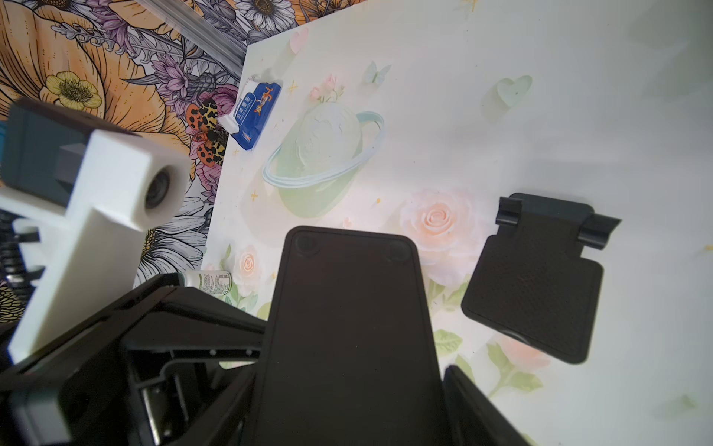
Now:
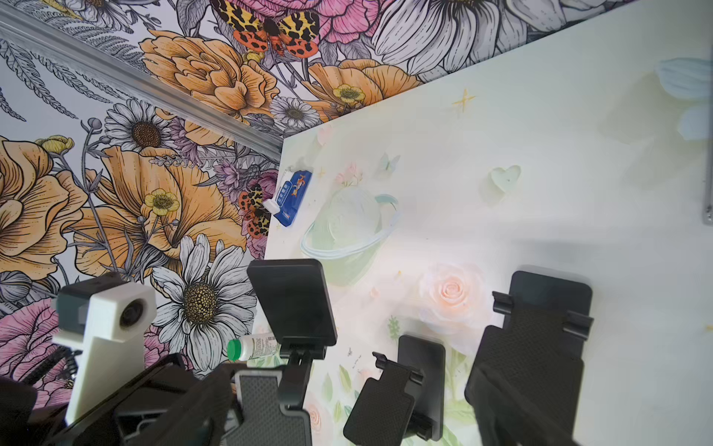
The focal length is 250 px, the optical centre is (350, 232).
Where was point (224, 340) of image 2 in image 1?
hidden
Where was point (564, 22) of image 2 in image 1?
out of view
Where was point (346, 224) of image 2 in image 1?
[319, 147]
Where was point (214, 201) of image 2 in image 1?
[152, 107]
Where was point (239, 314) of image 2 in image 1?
[184, 252]
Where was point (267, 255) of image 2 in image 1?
[221, 188]
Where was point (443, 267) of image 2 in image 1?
[429, 192]
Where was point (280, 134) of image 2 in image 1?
[243, 38]
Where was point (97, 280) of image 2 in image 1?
moved
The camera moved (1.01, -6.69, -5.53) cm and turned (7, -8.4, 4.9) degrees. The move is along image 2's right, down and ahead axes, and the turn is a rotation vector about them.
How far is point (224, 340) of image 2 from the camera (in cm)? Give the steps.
Match in image 1: hidden, so can't triangulate
Depth by eye ≈ 68.7 cm
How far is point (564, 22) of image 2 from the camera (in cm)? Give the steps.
Match in image 1: out of view, so can't triangulate
Depth by eye ≈ 31.3 cm
